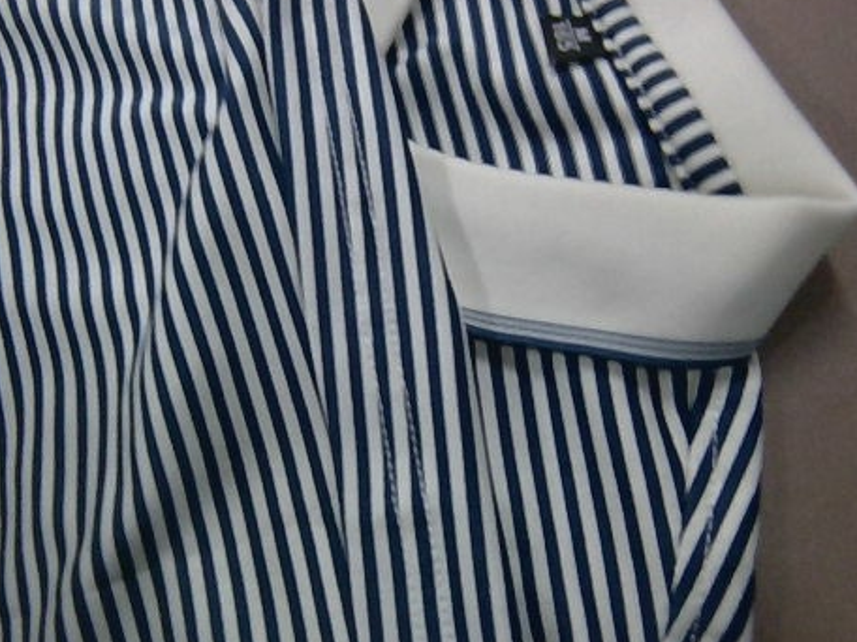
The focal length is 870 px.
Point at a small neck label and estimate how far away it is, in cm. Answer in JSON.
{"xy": [570, 38], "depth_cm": 26.3}
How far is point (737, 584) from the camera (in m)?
0.236
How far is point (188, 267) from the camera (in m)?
0.277
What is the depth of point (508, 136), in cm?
26.8
